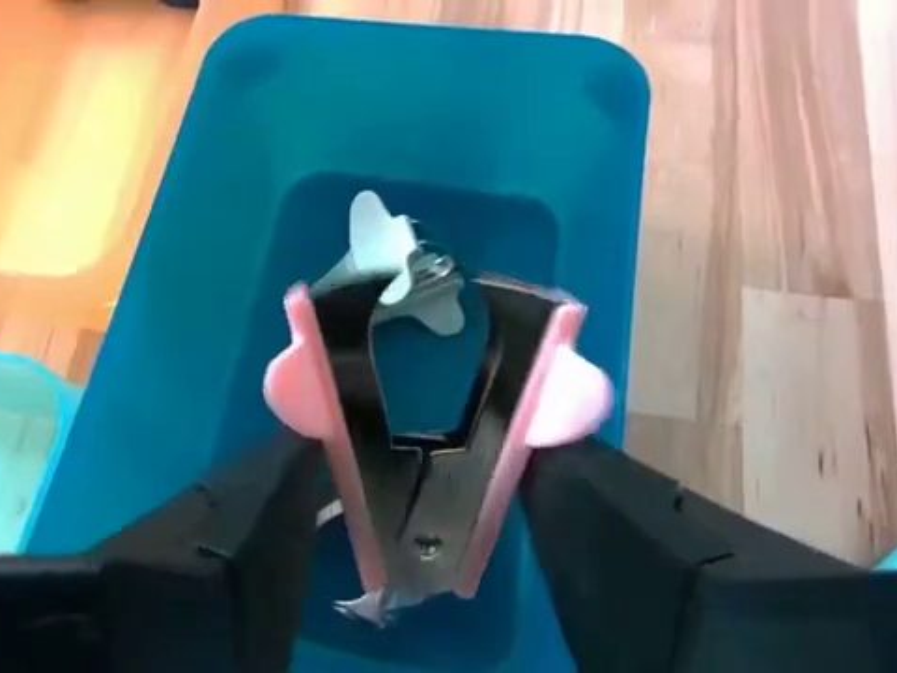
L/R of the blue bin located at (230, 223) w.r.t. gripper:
left
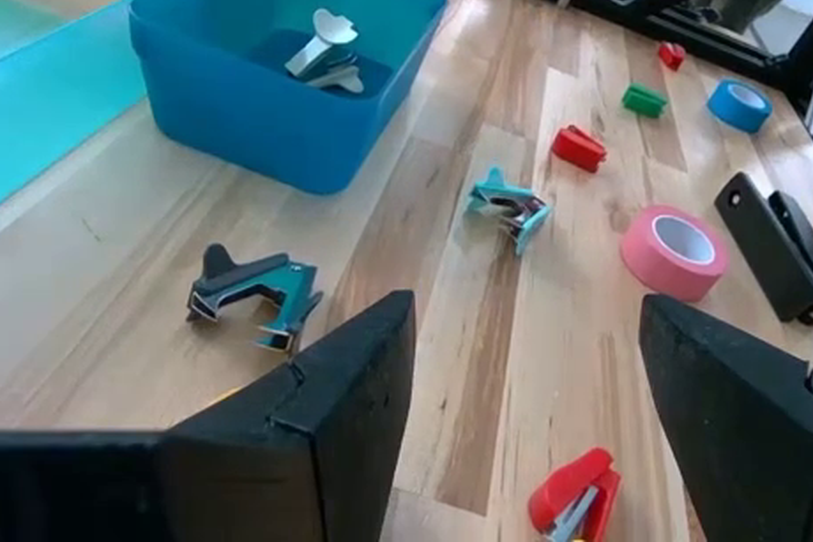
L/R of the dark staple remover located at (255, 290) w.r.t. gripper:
left
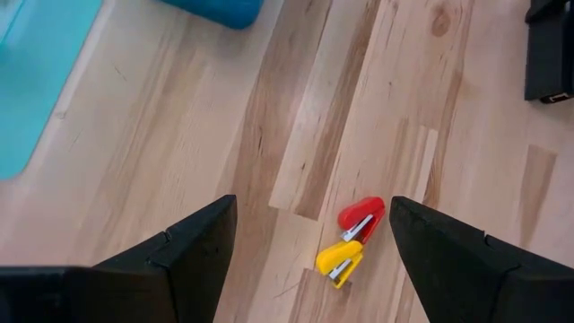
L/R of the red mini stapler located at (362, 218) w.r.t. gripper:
right
